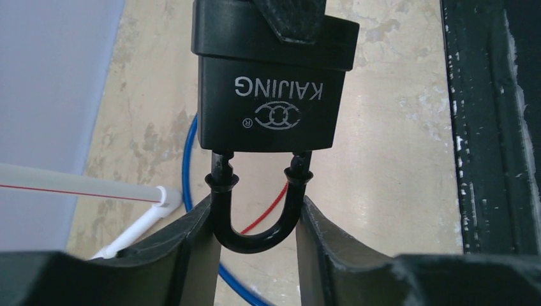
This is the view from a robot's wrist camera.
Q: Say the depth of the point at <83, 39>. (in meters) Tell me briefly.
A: About 0.646 metres from the camera.
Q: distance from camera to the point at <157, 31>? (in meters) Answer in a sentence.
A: The point at <157, 31> sits about 0.621 metres away.
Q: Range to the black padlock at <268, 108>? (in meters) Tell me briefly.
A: Looks like 0.093 metres.
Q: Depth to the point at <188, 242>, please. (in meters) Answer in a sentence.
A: It's about 0.083 metres away.
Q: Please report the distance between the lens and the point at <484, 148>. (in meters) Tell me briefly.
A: About 0.308 metres from the camera.
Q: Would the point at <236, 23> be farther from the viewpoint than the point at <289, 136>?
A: no
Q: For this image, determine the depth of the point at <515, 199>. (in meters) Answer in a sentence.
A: The depth is 0.284 metres.
